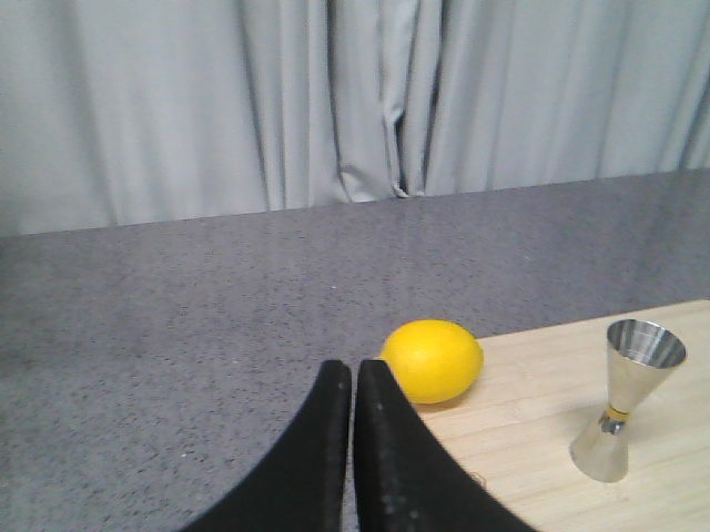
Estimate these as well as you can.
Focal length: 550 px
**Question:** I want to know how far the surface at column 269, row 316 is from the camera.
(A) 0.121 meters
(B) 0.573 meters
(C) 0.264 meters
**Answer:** (B) 0.573 meters

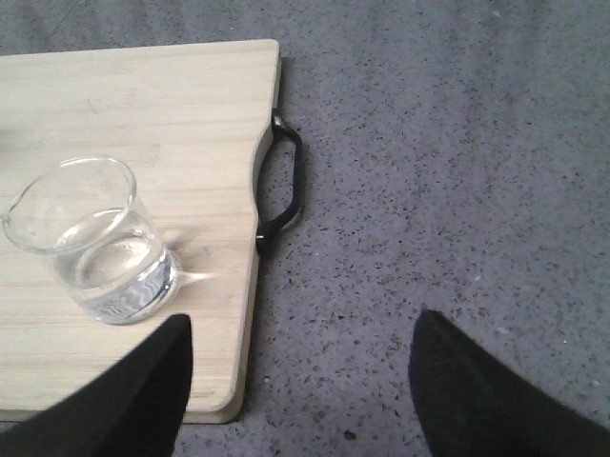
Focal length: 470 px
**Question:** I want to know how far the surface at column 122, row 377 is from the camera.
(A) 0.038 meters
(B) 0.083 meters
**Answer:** (B) 0.083 meters

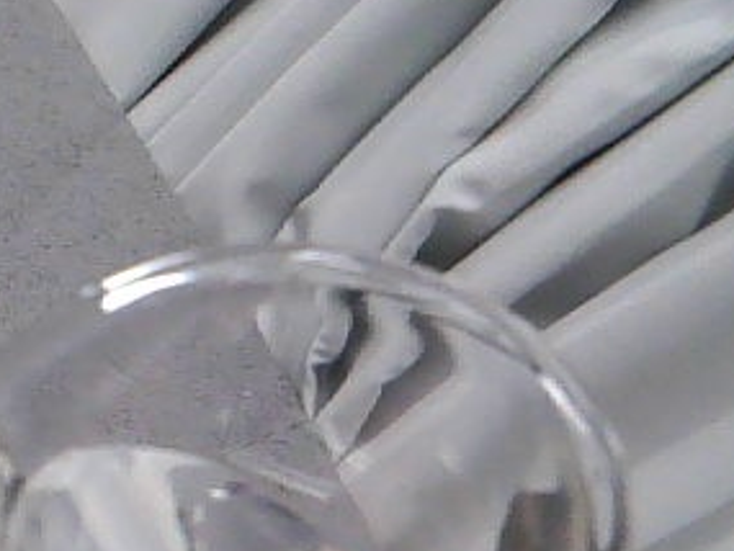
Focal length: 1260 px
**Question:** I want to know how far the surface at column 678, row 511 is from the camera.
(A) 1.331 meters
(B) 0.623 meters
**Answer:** (B) 0.623 meters

